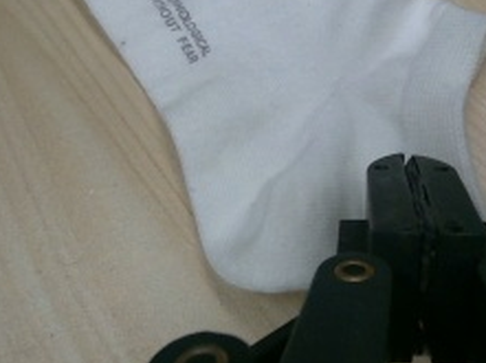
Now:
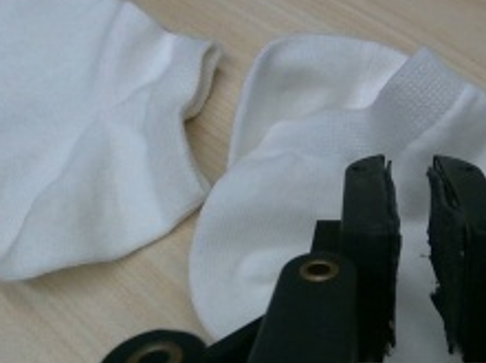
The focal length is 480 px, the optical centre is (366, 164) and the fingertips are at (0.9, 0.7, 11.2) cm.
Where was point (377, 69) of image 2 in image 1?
out of view
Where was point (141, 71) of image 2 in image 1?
[391, 37]
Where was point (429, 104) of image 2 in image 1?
out of view
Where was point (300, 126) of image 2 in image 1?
out of view
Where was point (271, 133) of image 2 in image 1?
out of view
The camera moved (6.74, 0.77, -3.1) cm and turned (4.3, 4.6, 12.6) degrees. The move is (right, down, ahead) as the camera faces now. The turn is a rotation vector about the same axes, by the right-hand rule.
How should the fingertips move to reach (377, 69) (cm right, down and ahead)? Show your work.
Same point in image 1: out of view, so can't triangulate
Depth by eye ≈ 14.6 cm
Right of the camera = (x − centre x) × depth ÷ focal length = (377 − 366) × 14.6 ÷ 480 = 0.3 cm
Down from the camera = (y − centre y) × depth ÷ focal length = (69 − 164) × 14.6 ÷ 480 = -2.9 cm
From the fingertips = (right, down, depth) − fingertips = (0.3, -2.9, 14.6) − (0.9, 0.7, 11.2) = (-0.6, -3.6, 3.4) cm
Would the fingertips close on that exact spot? no
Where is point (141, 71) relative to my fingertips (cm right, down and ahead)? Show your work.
Same point in image 1: (391, 37)
Lens distortion: small
With the camera's turn undone = (391, 37) rotated by (-4.3, -4.6, -12.6) degrees = (329, 76)
Parallax in x = 329 − 141 = 188 px
Pixels from centre = 329 − 366 = -37 px
Depth = (focal length × move right − pixels from centre × move ahead) ÷ parallax = (480 × 6.74 − (-37) × (-3.1)) ÷ 188 = (3235.2 − 114.7) ÷ 188 = 3120.5 ÷ 188 = 16.6 cm
Right of the camera = (x − centre x) × depth ÷ focal length = (141 − 366) × 16.6 ÷ 480 = -7.8 cm
Down from the camera = (y − centre y) × depth ÷ focal length = (71 − 164) × 16.6 ÷ 480 = -3.2 cm
From the fingertips = (right, down, depth) − fingertips = (-7.8, -3.2, 16.6) − (0.9, 0.7, 11.2) = (-8.7, -3.9, 5.4) cm
Would the fingertips close on that exact spot? no
